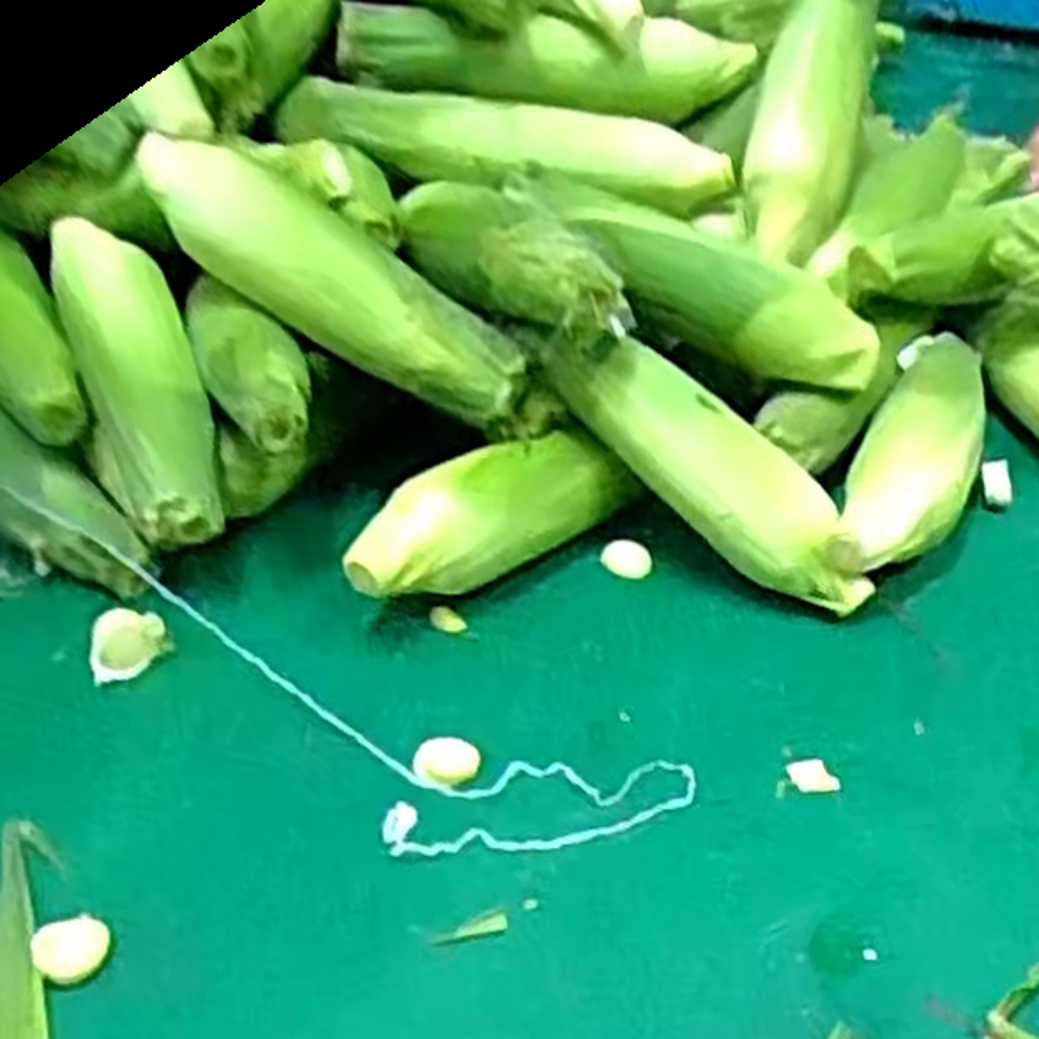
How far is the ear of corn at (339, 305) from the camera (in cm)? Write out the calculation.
Opposite edges: (137, 152), (540, 422)
Physical span ≈ 24.6 cm
Span in the image = sqrt((540 - 137)^2 + (422 - 152)^2) = 485 px
Focal length ≈ 1330 px
Distance from the camera = focal length * physical span / span in the image = 1330 * 24.6 / 485 = 67.5 cm
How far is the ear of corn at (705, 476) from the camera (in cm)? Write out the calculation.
Opposite edges: (556, 337), (851, 615)
Physical span ≈ 20.3 cm
Span in the image = sqrt((851 - 556)^2 + (615 - 337)^2) = 405 px
Distance from the camera = focal length * physical span / span in the image = 1330 * 20.3 / 405 = 66.7 cm
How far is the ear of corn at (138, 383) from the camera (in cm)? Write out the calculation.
Opposite edges: (90, 222), (173, 549)
Physical span ≈ 16.9 cm
Span in the image = sqrt((173 - 90)^2 + (549 - 222)^2) = 337 px
Distance from the camera = focal length * physical span / span in the image = 1330 * 16.9 / 337 = 66.7 cm
